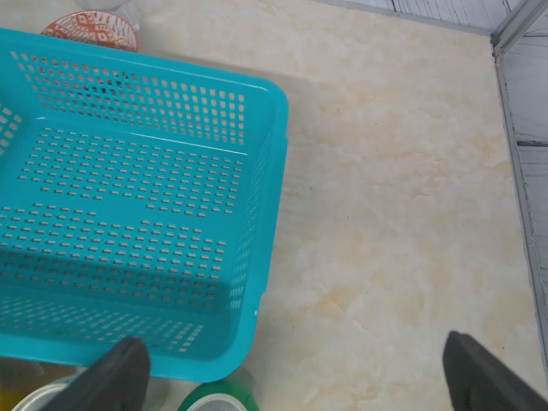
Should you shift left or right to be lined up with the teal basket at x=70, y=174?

Left, judging by the image.

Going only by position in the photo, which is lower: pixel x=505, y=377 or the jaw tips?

In the photo, pixel x=505, y=377 appears lower than the jaw tips.

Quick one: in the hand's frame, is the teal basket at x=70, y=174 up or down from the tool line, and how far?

You'd move 0.091m down.

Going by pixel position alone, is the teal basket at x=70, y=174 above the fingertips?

Yes.

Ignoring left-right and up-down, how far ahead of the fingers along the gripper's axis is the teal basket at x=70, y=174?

Something like 0.260m.

